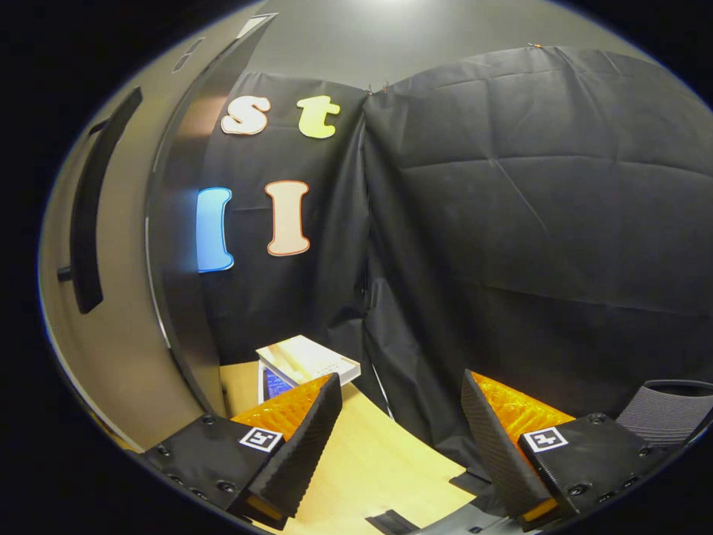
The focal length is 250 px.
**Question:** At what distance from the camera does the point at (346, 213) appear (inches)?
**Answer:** approximately 35.2 in

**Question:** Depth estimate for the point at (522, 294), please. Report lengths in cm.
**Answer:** approximately 46.8 cm

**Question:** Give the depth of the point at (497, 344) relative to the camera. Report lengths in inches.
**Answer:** approximately 20.9 in

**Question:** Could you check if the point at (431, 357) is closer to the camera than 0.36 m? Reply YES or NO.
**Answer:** NO

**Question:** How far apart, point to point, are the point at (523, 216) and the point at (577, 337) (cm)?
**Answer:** approximately 34.9 cm

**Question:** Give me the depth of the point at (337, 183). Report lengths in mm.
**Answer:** approximately 883 mm

